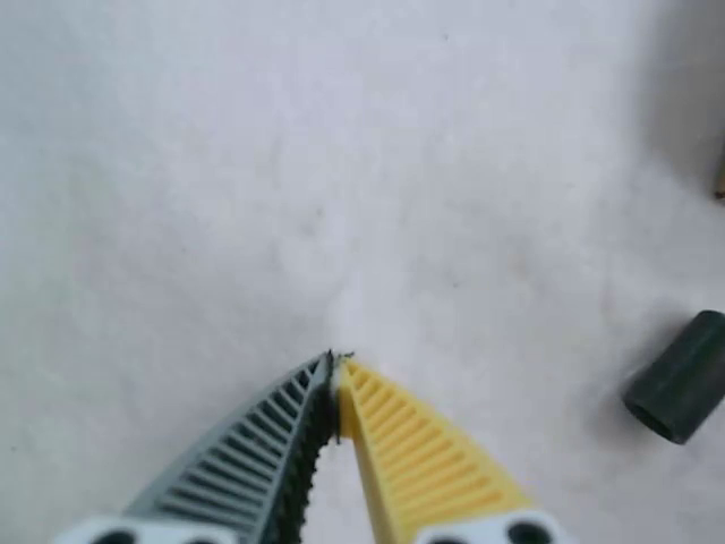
Question: What is the distance between the surface at column 25, row 405 and the surface at column 529, row 118, measured point to point? No need to be exact.
Answer: The distance is about 0.17 m.

Question: From the viewpoint of this shot, is the surface at column 529, row 118 under 0.2 m away?
Answer: yes

Question: Please report the distance between the lens and the surface at column 301, row 139. No need to be exact.
Answer: 0.15 m.

Question: The surface at column 568, row 99 is how far from the camera? No need to be exact.
Answer: About 0.16 m from the camera.

Question: How far apart, point to point, are the surface at column 301, row 139 and the surface at column 568, row 99? No need to be exact.
Answer: It comes to 0.08 m.

Question: Compute the depth of the surface at column 58, row 333 in camera coordinates. No need to be exact.
Answer: That's 0.14 m.

Question: Between the surface at column 528, row 152 and the surface at column 58, row 333, how far is it? No need to be exact.
Answer: I'd say 0.15 m.

Question: What's the depth to the surface at column 479, row 43? No need to be exact.
Answer: Somewhere near 0.16 m.

